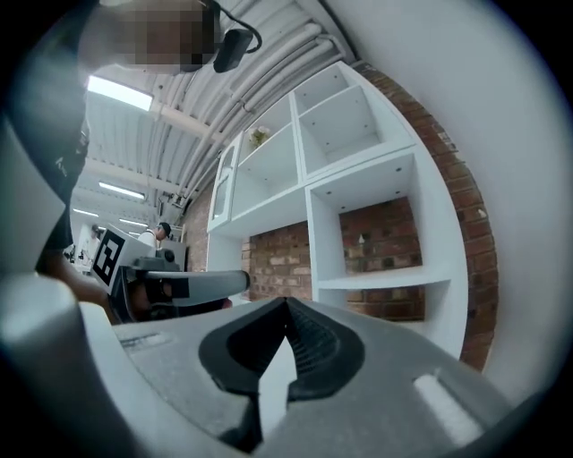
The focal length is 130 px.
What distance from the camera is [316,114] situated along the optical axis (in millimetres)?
441

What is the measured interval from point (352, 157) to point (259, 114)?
147.9 centimetres

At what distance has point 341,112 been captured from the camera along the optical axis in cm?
42.0

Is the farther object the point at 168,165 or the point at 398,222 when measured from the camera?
the point at 168,165

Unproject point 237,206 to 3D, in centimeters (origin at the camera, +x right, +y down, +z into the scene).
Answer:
(-26.4, -11.1, 67.6)

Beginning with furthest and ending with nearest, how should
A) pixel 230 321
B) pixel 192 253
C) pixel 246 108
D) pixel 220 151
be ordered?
pixel 192 253
pixel 220 151
pixel 246 108
pixel 230 321

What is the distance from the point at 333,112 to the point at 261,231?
701 mm

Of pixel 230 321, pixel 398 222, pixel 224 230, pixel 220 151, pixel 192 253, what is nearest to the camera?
pixel 230 321

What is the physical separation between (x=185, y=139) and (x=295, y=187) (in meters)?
2.647

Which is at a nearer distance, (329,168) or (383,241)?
(329,168)

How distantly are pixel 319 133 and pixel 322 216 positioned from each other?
0.419m

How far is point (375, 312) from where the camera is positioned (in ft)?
1.410

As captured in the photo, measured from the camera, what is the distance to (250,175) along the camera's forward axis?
0.783m

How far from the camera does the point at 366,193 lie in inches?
14.69

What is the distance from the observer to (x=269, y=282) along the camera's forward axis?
0.820 m

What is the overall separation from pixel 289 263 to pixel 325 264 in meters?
0.440

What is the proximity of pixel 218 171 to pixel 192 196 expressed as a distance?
8.988 feet

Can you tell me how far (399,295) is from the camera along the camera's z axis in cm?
39.0

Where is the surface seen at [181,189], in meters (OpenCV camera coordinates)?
(-2.317, -0.830, 2.424)

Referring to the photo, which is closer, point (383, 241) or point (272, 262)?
point (383, 241)

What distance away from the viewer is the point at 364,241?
52.5cm

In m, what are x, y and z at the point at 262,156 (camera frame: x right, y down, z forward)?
(-0.135, -0.375, 0.663)

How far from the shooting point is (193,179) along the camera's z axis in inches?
85.35
